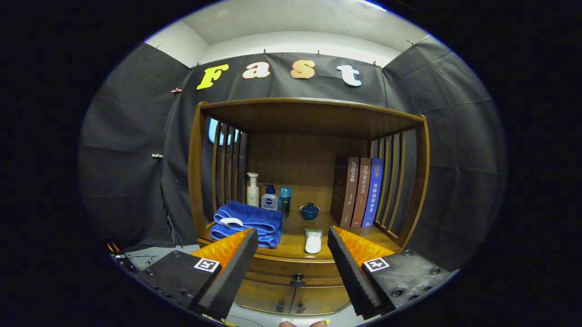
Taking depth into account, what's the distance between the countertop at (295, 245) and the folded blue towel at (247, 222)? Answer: ~5.6 in
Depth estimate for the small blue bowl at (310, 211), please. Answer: ~19.7 in
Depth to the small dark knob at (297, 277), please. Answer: ~10.4 in
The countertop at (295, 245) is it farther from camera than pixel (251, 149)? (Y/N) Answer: N
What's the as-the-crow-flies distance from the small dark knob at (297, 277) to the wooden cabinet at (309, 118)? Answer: ~18.1 in
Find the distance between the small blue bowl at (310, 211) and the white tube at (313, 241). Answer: ~7.1 in
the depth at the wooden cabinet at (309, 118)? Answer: ~14.3 in
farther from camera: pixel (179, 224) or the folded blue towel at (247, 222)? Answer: pixel (179, 224)
